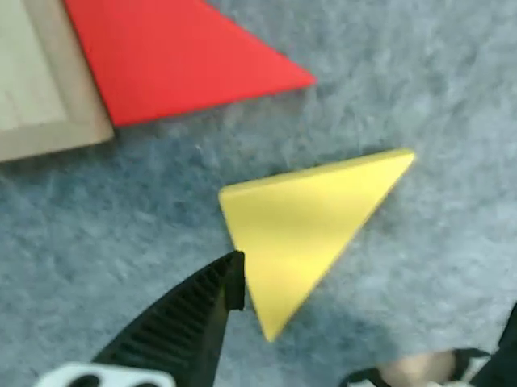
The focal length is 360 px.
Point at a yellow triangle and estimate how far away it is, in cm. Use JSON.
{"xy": [293, 221], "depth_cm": 12.9}
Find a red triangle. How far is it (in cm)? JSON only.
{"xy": [164, 56], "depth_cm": 11.3}
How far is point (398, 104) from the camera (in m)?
0.12
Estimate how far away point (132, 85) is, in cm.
11.7
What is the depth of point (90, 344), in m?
0.17
